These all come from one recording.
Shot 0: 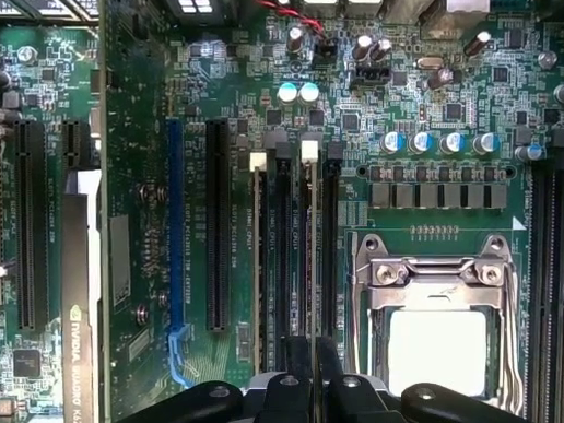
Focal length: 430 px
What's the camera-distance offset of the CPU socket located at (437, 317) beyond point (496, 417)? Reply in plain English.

The distance from the camera to the CPU socket located at (437, 317) exceeds that to point (496, 417) by 0.096m.

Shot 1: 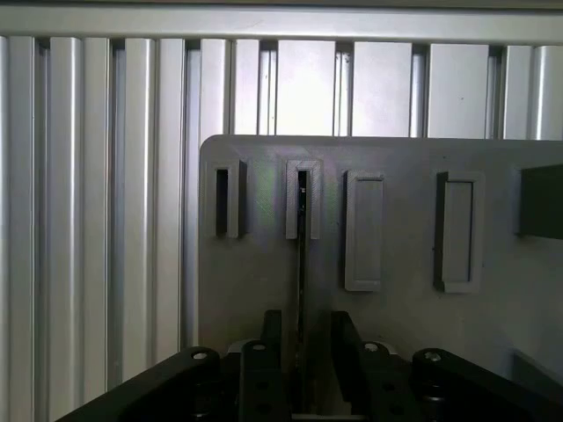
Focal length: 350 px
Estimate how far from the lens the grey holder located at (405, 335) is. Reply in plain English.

The depth of the grey holder located at (405, 335) is 0.175m.

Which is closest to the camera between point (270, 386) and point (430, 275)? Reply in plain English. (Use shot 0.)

Of point (270, 386) and point (430, 275), the one in front from the camera's view is point (270, 386).

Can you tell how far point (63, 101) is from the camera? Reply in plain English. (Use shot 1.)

The camera sees point (63, 101) at a depth of 0.183m.

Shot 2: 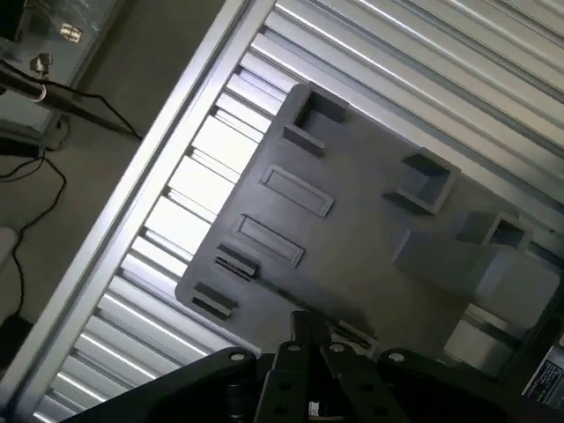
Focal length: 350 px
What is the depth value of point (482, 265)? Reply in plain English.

The distance between the camera and point (482, 265) comes out to 0.156m.

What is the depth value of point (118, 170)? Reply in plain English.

The camera sees point (118, 170) at a depth of 1.146m.

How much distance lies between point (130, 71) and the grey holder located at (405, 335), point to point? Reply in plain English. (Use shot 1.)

A string stretched from point (130, 71) to the grey holder located at (405, 335) would measure 0.199m.

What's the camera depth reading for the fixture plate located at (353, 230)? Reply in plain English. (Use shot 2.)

Measured from the camera, the fixture plate located at (353, 230) is 0.283m away.

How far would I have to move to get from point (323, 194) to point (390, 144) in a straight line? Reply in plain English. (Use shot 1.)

Measured in 3D, the distance from point (323, 194) to point (390, 144) is 0.042m.

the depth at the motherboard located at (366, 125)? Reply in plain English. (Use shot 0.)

From where the picture was taken, the motherboard located at (366, 125) is about 0.190m away.

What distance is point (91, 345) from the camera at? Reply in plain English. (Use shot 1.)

The depth of point (91, 345) is 0.186m.

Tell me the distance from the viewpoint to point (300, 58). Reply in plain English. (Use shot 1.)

Point (300, 58) has a depth from the camera of 0.181m.

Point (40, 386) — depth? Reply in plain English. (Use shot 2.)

The estimated depth of point (40, 386) from the camera is 0.295m.

